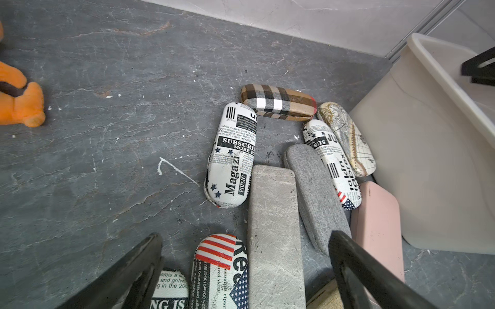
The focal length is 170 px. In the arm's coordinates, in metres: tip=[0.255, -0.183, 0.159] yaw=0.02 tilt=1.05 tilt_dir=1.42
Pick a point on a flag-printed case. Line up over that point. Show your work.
Flag-printed case: pixel (222, 267)
Spot straight below the gripper: (217, 254)
Error right in the picture: about 0.006 m
Error up in the picture: about -0.010 m
Picture right, in the arm's axes = (cos(yaw), sin(yaw)) = (cos(0.02), sin(0.02)) = (1.000, 0.020)
Picture up, in the arm's axes = (-sin(yaw), cos(yaw)) = (-0.020, 1.000)
Move = error right * picture right + error up * picture up = 0.006 * (1.000, 0.020) + (-0.010) * (-0.020, 1.000) = (0.006, -0.010) m
New position = tip + move = (0.255, -0.183) + (0.006, -0.010) = (0.261, -0.193) m
Length of the move = sqrt(0.006^2 + (-0.010)^2) = 0.012 m
Lined up already (within 0.02 m)? 0.012 < 0.02, so yes
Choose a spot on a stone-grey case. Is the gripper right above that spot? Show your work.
Stone-grey case: pixel (273, 227)
Spot straight below the gripper: (217, 254)
Error right in the picture: about 0.069 m
Error up in the picture: about 0.029 m
Picture right, in the arm's axes = (cos(yaw), sin(yaw)) = (cos(0.02), sin(0.02)) = (1.000, 0.020)
Picture up, in the arm's axes = (-sin(yaw), cos(yaw)) = (-0.020, 1.000)
Move = error right * picture right + error up * picture up = 0.069 * (1.000, 0.020) + 0.029 * (-0.020, 1.000) = (0.068, 0.030) m
New position = tip + move = (0.255, -0.183) + (0.068, 0.030) = (0.323, -0.153) m
Length of the move = sqrt(0.068^2 + 0.030^2) = 0.074 m
Lined up (within 0.02 m)? 0.074 >= 0.02, so no
